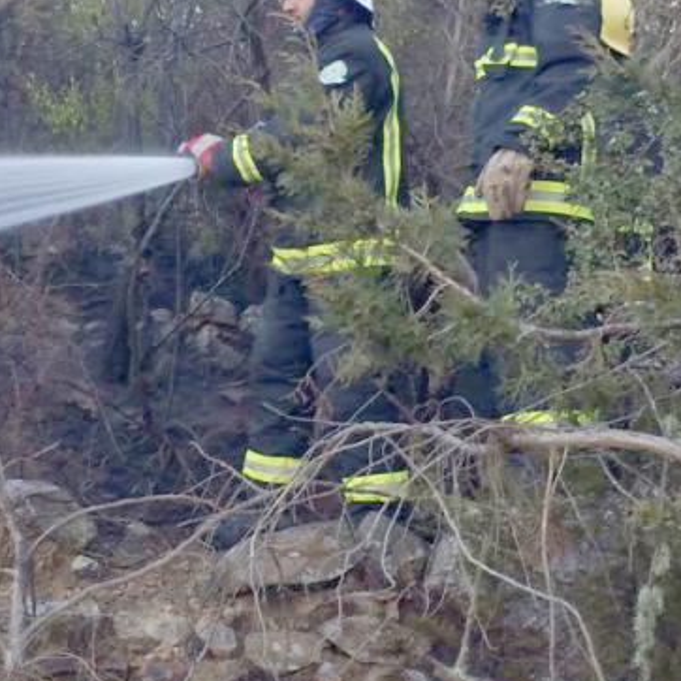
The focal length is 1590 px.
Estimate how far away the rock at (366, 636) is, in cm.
395.1
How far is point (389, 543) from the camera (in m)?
4.10
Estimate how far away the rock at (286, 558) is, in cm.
440.6
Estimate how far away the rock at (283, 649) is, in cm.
413.3
